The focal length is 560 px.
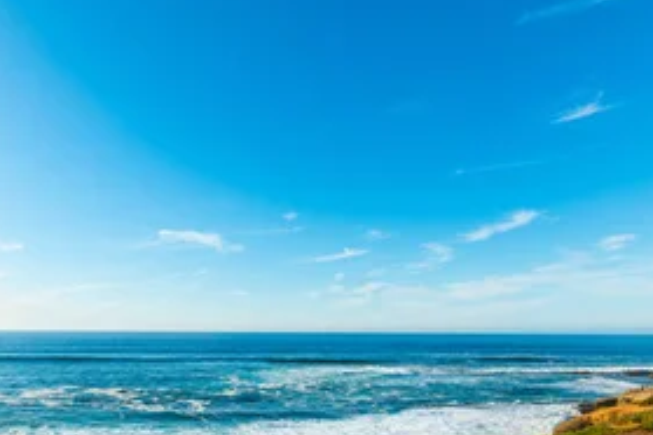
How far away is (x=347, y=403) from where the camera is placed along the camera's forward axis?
3609 centimetres

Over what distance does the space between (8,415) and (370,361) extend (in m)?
53.1

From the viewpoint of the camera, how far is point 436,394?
41888 millimetres

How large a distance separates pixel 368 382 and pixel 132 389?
20.2 meters

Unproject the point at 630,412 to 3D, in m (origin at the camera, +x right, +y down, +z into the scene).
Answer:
(11.91, 8.01, 23.47)

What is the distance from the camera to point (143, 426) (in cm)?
2577

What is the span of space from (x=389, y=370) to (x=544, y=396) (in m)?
20.8

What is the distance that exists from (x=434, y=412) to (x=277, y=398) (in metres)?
10.7

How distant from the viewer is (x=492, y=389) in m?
45.6

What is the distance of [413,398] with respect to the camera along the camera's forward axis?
3894 cm

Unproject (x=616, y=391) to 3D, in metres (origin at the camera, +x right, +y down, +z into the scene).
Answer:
(22.14, 13.98, 45.69)

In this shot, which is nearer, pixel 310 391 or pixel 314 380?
pixel 310 391

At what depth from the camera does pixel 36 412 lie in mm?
28641

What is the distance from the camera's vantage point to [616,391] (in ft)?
150

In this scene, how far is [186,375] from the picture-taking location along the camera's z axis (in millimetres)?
50299

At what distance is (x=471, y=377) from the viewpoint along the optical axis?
5434 centimetres

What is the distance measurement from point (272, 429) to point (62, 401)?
15.8 m

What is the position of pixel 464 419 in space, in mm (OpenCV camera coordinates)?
(7054, 10983, 30148)

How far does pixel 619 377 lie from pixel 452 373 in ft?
52.6
